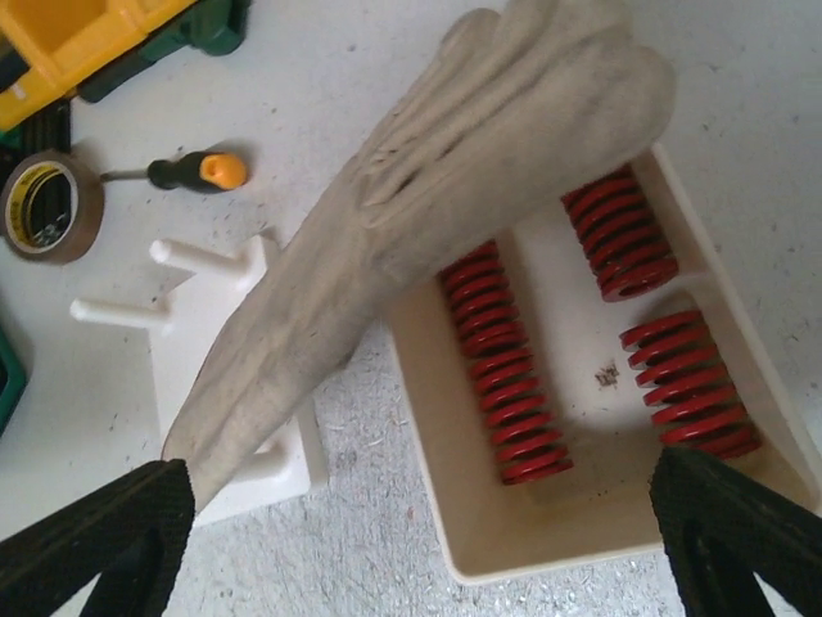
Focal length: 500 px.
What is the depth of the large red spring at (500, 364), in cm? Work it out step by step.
True size ~ 2.6 cm
Edge pixels: (470, 375), (531, 354)
Size in pixels = sqrt((531 - 470)**2 + (375 - 354)**2) = 65 px
Distance from the camera = focal length * true size / size in pixels = 500 * 2.6 / 65 = 20.0 cm
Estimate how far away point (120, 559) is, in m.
0.080
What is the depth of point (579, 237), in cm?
20.0
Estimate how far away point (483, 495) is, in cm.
18.9
